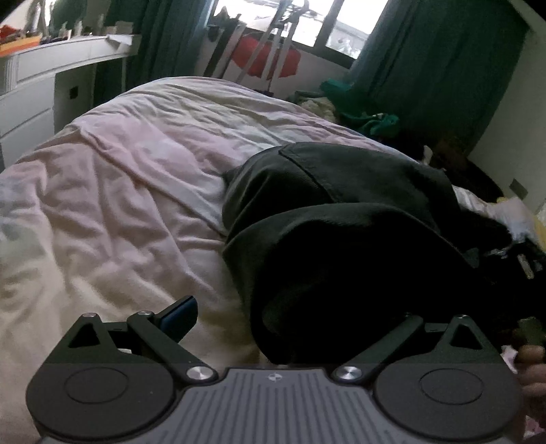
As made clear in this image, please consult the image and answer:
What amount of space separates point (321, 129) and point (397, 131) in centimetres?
96.3

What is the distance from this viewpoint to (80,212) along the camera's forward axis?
0.613 feet

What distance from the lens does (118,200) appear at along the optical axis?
21.2cm

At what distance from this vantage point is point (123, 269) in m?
0.172

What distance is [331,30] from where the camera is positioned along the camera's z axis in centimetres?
142.9

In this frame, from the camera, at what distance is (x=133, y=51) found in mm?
1182

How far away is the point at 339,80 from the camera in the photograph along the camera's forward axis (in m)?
1.562

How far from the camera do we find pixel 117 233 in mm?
192

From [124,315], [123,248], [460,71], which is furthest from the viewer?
[460,71]

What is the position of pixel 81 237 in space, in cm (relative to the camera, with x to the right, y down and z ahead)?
(-16.8, -0.1, 17.4)

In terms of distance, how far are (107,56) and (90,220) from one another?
5.055 ft

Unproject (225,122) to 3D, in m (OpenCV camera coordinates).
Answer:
(-0.102, -0.227, 0.458)

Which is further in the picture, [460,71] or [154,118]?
[460,71]

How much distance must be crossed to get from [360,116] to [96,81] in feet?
6.443

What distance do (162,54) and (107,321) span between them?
77.08 inches

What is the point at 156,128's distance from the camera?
1.163 feet

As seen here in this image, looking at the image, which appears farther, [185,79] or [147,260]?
[185,79]

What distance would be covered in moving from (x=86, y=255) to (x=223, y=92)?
20.92 inches

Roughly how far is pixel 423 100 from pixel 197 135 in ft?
6.031

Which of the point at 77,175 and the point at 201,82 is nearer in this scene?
the point at 77,175

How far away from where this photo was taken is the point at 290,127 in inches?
22.25

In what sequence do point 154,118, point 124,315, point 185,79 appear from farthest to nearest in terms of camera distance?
point 185,79 → point 154,118 → point 124,315

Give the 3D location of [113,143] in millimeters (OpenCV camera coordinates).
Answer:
(-215, -125, 270)
